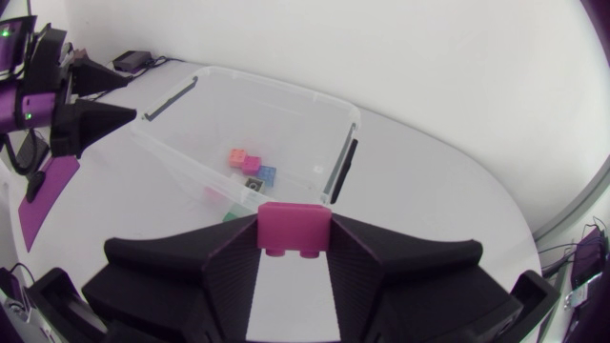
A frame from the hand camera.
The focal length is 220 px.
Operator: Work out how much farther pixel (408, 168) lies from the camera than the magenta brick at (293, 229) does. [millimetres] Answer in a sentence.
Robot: That's about 366 mm.
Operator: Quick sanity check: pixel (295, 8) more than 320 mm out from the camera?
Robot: yes
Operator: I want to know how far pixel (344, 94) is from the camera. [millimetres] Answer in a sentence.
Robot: I'd estimate 596 mm.
